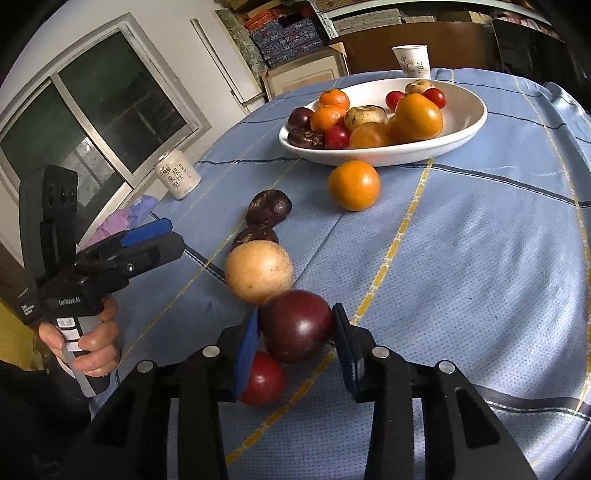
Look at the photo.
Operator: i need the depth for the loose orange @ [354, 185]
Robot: 0.149 m
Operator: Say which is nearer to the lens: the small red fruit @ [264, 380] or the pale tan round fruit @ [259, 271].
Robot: The small red fruit
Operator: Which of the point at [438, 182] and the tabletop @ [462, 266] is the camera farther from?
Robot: The point at [438, 182]
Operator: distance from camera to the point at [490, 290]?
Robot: 0.093 m
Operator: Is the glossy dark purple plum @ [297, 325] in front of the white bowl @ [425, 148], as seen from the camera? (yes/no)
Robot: Yes
